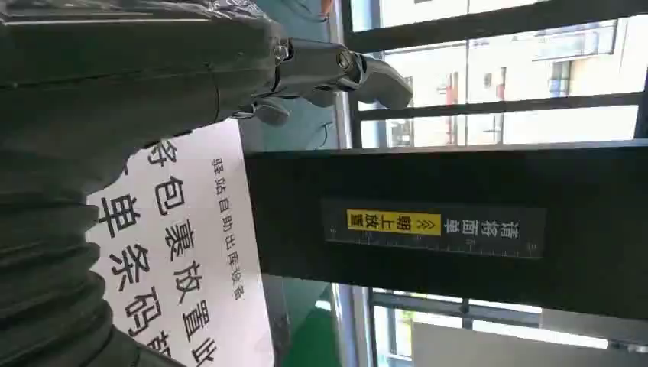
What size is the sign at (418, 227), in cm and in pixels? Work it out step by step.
True span ≈ 17.6 cm
Edge pixels: (323, 223), (543, 233)
Apparent span = √((543 − 323)² + (233 − 223)²) = 220 px
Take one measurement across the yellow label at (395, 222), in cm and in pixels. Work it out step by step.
True span ≈ 7.9 cm
Edge pixels: (347, 219), (440, 225)
Apparent span = √((440 − 347)² + (225 − 219)²) = 93 px
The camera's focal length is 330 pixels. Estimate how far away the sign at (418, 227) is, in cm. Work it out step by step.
Depth = focal length × true span / apparent span = 330 × 17.6 / 220 = 26.4 cm
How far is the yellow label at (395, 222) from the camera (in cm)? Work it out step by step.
Depth = focal length × true span / apparent span = 330 × 7.9 / 93 = 28.0 cm
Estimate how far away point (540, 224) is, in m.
0.235
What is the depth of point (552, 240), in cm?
23.5
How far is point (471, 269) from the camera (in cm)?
26.3
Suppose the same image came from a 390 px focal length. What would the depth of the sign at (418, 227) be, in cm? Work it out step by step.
Depth = focal length × true span / apparent span = 390 × 17.6 / 220 = 31.2 cm
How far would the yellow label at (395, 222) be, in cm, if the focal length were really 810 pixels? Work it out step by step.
Depth = focal length × true span / apparent span = 810 × 7.9 / 93 = 68.8 cm
